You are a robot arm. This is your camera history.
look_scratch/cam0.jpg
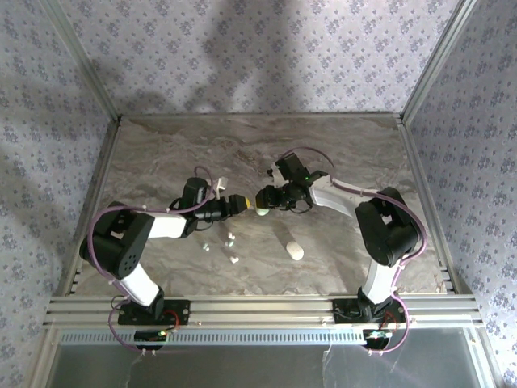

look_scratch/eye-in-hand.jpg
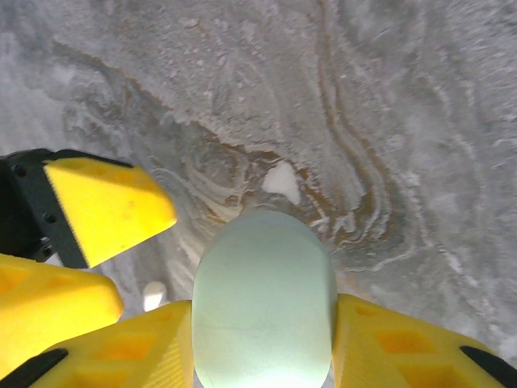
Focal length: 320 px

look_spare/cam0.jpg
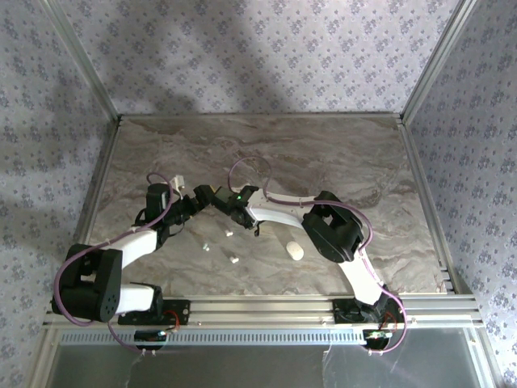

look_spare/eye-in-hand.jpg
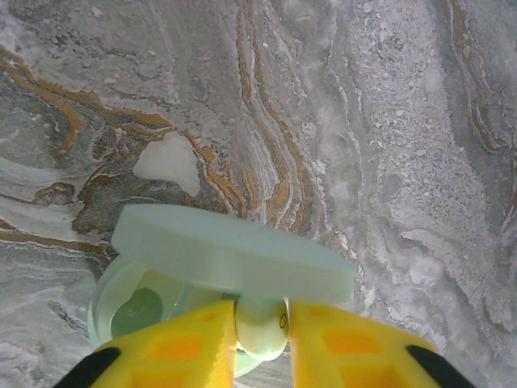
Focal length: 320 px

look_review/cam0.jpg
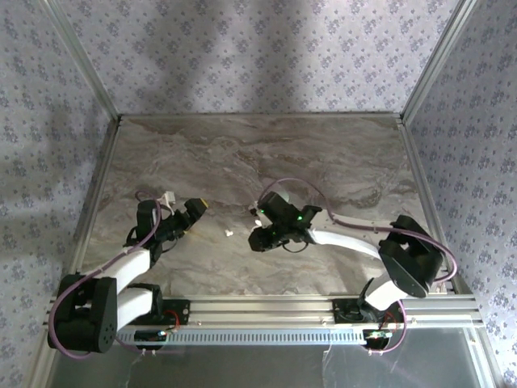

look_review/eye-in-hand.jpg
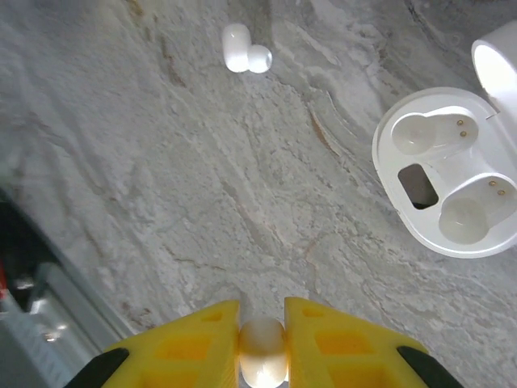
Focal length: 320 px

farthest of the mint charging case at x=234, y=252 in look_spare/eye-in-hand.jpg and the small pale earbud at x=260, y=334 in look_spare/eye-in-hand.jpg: the small pale earbud
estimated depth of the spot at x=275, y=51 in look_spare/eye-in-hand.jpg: 0.114 m
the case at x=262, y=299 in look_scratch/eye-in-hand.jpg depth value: 0.084 m
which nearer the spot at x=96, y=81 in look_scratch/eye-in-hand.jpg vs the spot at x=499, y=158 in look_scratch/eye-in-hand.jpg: the spot at x=499, y=158 in look_scratch/eye-in-hand.jpg
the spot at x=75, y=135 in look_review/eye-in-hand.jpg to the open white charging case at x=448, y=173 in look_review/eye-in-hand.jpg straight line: 0.237 m
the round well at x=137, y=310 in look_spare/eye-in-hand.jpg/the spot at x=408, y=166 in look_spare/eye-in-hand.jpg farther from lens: the spot at x=408, y=166 in look_spare/eye-in-hand.jpg
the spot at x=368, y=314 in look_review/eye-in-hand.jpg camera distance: 0.140 m
